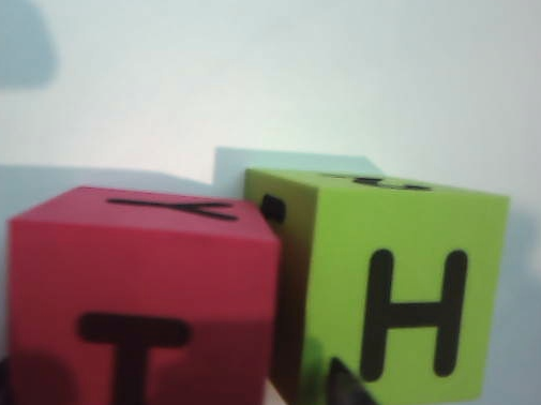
Query: is the green block at 390,265 more right than the gripper fingers
Result: Yep
Query: What move in the plane at right angles to the fingers makes the tool tip face the red block at 143,291 head-on in meters? Use signs: + is right and up.
Result: -0.005, 0.019
Query: Distance the end effector must still advance to come level with the green block at 390,265 in meters?
Result: 0.022
Query: How much do I need to move up or down, in my own frame, to center the gripper on the green block at 390,265 in meters? Positive means up.
Result: 0.010
